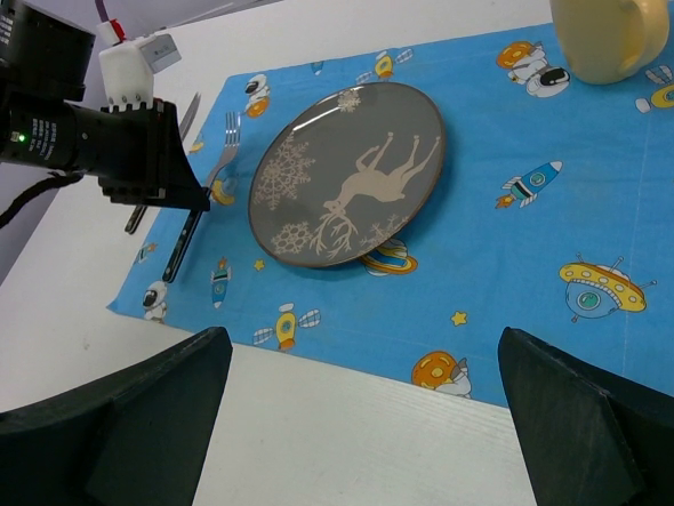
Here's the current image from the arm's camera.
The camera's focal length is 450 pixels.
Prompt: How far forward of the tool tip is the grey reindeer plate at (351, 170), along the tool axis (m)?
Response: 0.28 meters

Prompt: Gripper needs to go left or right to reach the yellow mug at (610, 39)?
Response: Right

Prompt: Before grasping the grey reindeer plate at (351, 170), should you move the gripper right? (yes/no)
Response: No

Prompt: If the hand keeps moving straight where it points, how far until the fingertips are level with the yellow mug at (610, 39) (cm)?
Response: 26 centimeters

